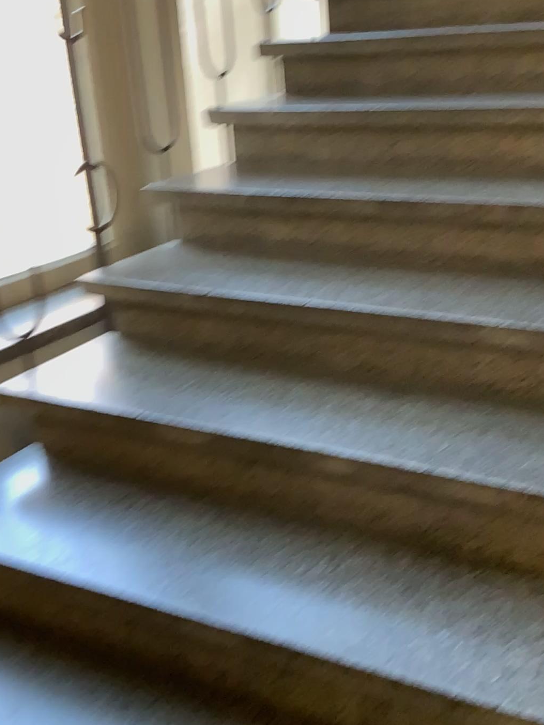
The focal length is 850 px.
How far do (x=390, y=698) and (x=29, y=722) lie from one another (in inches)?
23.3

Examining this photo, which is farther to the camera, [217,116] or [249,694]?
[217,116]

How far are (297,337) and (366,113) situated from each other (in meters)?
0.75

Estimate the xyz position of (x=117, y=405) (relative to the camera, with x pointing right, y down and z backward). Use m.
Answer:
(-0.31, 0.09, -1.73)

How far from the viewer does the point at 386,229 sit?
201cm

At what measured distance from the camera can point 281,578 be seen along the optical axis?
1436 millimetres

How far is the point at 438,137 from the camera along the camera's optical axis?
2.14m

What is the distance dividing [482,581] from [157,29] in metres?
1.92

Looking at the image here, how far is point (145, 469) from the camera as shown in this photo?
1761mm

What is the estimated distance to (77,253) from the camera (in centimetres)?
267

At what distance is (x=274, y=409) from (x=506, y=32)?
4.55 ft

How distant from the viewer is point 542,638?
4.16ft

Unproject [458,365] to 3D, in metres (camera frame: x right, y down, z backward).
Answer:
(0.37, 0.01, -1.68)

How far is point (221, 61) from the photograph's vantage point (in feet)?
10.4

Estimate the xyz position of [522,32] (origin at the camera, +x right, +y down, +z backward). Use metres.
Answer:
(0.71, -0.93, -2.39)

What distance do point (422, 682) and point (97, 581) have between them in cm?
57

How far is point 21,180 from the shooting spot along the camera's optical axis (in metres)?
2.37

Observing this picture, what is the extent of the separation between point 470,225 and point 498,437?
0.59 metres

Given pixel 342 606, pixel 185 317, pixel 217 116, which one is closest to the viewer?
pixel 342 606

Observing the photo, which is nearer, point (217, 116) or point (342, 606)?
point (342, 606)

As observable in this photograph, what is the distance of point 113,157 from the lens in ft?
7.38

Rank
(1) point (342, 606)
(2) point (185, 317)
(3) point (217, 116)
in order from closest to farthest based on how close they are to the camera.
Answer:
(1) point (342, 606)
(2) point (185, 317)
(3) point (217, 116)
